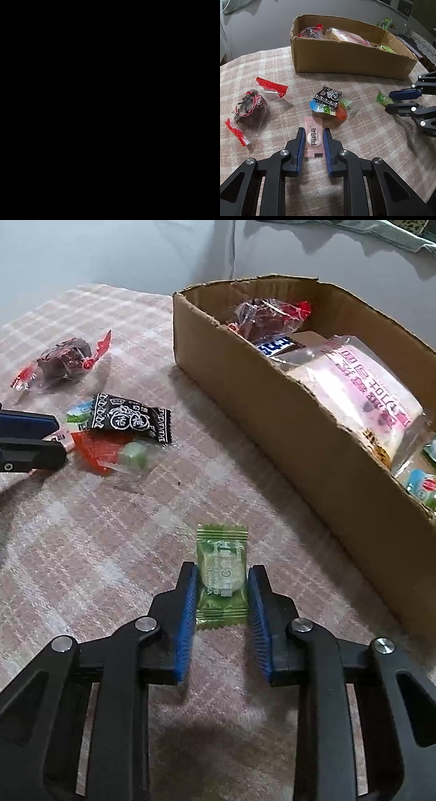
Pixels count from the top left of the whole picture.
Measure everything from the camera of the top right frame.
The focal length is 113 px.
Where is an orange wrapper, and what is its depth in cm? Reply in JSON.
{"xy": [341, 114], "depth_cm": 13.2}
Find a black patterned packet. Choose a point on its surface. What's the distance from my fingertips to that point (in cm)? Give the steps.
Where the fingertips would meet: pixel (313, 131), depth ≈ 13.1 cm
Black patterned packet: pixel (329, 96), depth ≈ 13.4 cm
Forward = object depth - fingertip depth = 13.4 - 13.1 = 0.3 cm
Right of the fingertips ≈ 1.8 cm
Down from the fingertips ≈ -4.2 cm
Total distance = √(forward² + right² + down²) = √(0.3² + 1.8² + (-4.2)²) = 4.6 cm
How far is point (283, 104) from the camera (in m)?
0.15
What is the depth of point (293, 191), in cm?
8.5
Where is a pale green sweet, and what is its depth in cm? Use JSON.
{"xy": [346, 102], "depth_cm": 14.0}
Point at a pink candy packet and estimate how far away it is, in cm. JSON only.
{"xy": [313, 137], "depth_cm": 12.2}
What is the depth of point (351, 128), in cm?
13.3
